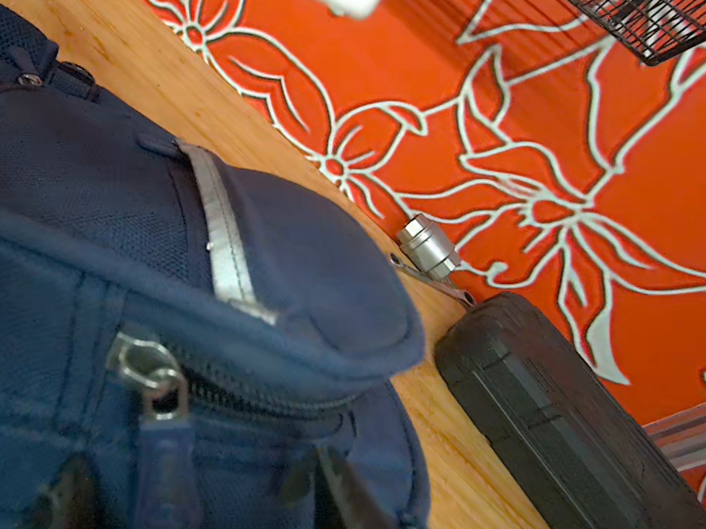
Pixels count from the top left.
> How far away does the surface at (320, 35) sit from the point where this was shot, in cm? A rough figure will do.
55 cm.
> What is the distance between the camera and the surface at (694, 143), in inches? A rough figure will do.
22 in.
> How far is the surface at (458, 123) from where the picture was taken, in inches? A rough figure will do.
23 in.
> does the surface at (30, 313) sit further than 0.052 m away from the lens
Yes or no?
Yes.
